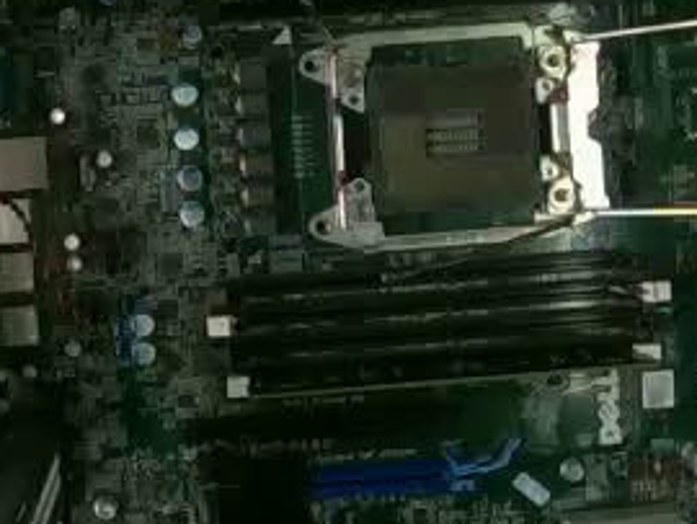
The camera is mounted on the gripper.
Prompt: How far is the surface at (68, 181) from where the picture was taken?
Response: 33.9 cm

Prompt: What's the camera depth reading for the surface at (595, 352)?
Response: 37.1 cm

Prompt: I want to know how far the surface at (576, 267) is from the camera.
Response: 37.1 cm

